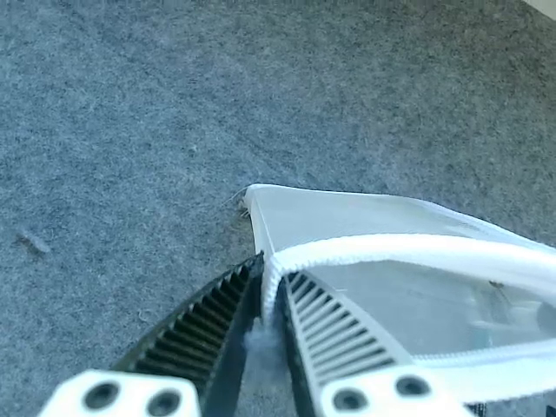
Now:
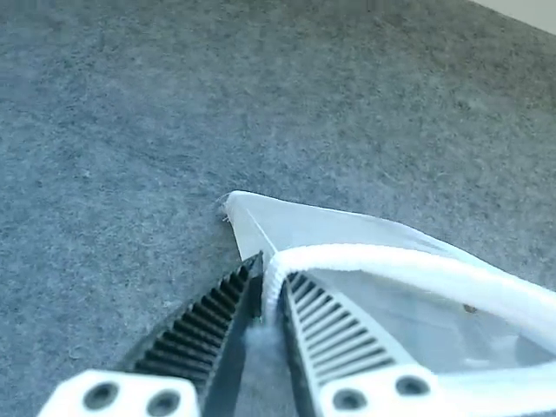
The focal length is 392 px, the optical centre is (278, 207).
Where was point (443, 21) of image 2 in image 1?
out of view
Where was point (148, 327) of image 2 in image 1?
hidden
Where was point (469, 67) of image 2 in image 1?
out of view
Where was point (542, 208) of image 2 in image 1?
out of view
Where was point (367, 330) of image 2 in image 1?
on the gripper
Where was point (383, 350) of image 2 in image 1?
on the gripper
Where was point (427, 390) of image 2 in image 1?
on the gripper
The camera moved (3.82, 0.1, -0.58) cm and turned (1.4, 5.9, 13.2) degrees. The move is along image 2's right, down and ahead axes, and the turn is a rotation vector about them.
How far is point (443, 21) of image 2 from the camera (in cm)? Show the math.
Same point in image 1: out of view, so can't triangulate
Depth by eye ~ 40.3 cm
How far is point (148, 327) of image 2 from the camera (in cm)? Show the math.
Same point in image 1: hidden, so can't triangulate
Depth by eye ~ 27.7 cm
